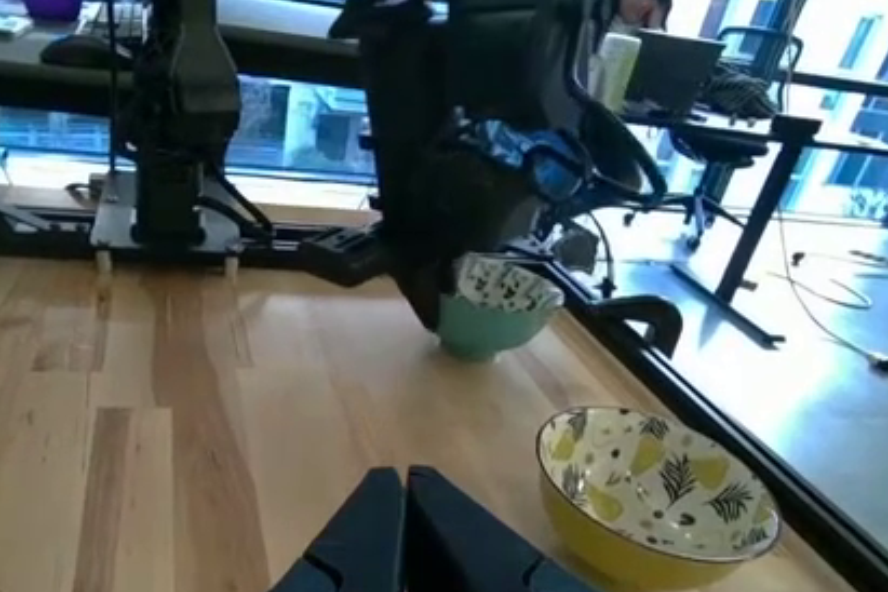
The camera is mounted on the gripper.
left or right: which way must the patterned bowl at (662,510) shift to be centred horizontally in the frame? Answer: Left
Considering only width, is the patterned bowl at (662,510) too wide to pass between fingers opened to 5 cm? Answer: Yes
